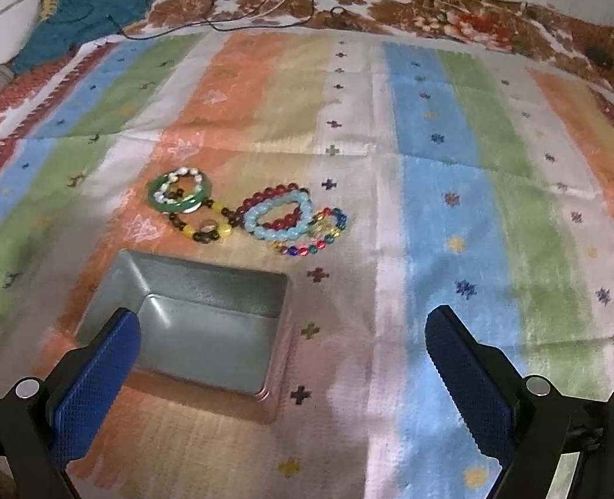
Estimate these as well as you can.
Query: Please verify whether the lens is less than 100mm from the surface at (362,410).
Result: No.
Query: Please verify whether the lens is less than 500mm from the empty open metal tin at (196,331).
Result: Yes.
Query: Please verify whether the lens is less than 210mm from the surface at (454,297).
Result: No.
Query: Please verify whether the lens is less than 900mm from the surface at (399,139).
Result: Yes.
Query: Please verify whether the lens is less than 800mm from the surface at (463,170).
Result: Yes.
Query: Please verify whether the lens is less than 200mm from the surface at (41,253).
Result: No.
